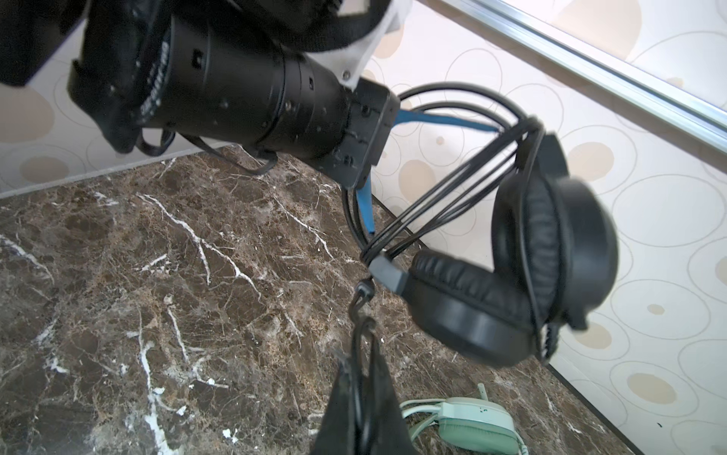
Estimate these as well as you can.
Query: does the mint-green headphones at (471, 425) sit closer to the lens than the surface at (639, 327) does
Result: yes
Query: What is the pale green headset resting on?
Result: The brown marbled surface
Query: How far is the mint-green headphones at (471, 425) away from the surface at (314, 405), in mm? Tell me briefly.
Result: About 215 mm, straight-line.
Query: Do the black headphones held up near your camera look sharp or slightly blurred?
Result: Slightly blurred
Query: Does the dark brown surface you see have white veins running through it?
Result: Yes, white veins run through the dark brown surface.
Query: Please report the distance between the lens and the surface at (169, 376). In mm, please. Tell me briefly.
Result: Looks like 338 mm.
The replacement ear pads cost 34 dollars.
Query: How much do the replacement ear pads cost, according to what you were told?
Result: The replacement ear pads cost 34 dollars.
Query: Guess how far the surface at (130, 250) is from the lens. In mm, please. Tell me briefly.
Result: 420 mm.
